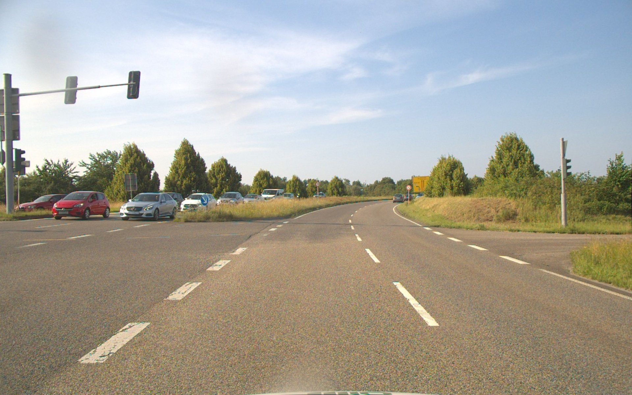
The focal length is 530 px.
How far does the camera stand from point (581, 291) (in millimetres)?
8901

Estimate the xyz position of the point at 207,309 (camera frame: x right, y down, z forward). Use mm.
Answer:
(-1520, 1462, 7080)

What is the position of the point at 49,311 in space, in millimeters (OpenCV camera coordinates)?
(-3447, 1423, 6743)

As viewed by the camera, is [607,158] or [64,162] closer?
[607,158]

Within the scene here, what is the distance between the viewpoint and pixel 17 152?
2844cm

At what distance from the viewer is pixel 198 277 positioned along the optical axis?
9736mm

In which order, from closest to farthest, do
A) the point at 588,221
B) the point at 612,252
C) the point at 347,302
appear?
the point at 347,302
the point at 612,252
the point at 588,221

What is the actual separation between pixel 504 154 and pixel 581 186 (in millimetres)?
15078

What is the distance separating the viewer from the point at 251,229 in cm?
2297

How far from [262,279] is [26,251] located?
24.4ft

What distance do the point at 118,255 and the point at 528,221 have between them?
2232cm

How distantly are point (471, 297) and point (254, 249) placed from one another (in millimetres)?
7659

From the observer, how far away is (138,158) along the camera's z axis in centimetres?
6775

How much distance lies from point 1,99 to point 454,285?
28.6m

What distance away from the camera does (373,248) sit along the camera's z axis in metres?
15.3

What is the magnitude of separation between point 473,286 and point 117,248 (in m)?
9.83

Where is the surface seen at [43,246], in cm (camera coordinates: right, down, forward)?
(-784, 139, 1499)

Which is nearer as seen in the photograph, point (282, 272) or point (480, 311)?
point (480, 311)

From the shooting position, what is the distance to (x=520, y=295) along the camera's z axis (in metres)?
8.47

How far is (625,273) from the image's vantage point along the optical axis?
33.2 ft

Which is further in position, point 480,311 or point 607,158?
point 607,158

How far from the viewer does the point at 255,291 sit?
835 cm

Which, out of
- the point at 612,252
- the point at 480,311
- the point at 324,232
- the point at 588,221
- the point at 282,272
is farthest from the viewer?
the point at 588,221
